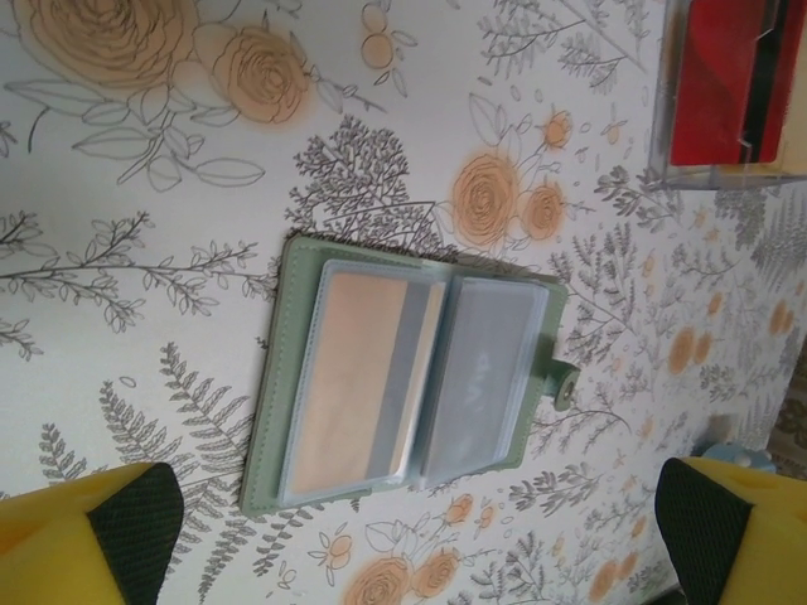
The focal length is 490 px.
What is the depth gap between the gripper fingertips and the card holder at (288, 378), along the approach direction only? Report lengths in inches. 3.1
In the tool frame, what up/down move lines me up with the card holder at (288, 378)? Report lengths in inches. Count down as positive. 1.2
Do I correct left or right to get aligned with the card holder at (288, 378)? left
